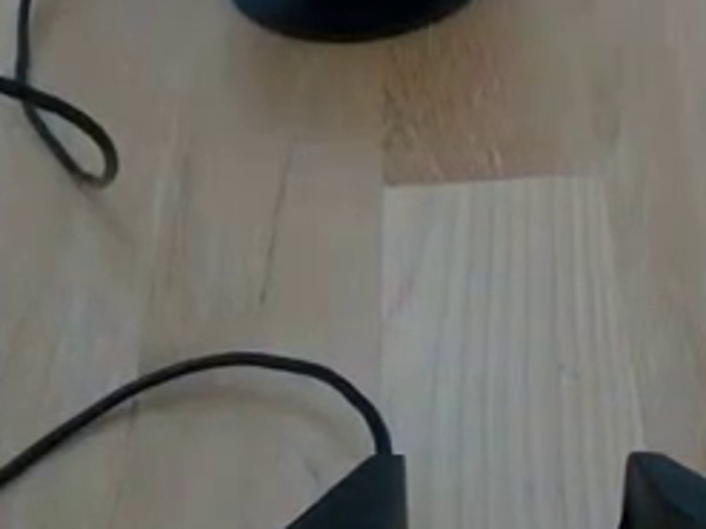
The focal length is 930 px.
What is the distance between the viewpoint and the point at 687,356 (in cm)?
15.6

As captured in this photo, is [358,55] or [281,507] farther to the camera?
[358,55]

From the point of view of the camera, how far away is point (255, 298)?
0.575ft

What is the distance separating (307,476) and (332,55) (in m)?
0.103

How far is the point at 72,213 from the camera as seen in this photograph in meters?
0.194

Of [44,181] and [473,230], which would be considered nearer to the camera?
[473,230]

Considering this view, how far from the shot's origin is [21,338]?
0.578 feet

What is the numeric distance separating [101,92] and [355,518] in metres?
0.155

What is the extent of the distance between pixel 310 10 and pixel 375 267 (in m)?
0.075

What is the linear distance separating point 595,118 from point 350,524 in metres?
0.133

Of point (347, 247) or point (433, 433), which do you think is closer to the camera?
point (433, 433)

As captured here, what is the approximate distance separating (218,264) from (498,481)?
0.069 meters

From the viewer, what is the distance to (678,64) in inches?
7.87

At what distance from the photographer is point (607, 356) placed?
15.8cm

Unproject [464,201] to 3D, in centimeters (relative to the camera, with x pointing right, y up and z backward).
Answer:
(2.2, 1.2, -18.3)

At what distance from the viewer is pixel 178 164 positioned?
19.9cm

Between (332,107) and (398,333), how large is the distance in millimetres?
61

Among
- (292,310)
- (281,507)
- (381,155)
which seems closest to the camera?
(281,507)

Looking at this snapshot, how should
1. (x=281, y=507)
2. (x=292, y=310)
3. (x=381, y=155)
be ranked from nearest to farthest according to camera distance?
(x=281, y=507)
(x=292, y=310)
(x=381, y=155)

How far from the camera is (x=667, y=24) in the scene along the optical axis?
20.8 cm

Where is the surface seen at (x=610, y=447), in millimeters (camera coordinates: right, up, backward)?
(42, -30, -148)

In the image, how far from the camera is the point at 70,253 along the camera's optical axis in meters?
0.187

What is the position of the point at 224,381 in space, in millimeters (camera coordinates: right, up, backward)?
(-22, -21, -165)
